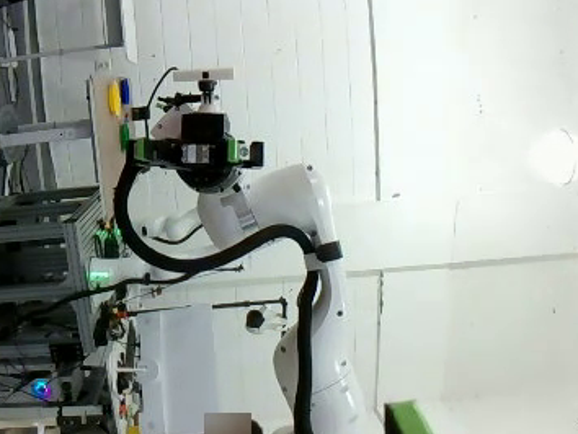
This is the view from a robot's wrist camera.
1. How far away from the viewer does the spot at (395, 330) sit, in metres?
4.22 meters
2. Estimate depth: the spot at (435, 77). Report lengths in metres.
3.90 meters
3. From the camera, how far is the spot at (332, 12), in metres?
3.75 meters
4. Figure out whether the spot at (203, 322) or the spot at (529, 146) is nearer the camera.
The spot at (203, 322)
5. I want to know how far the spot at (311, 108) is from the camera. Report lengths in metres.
3.87 meters
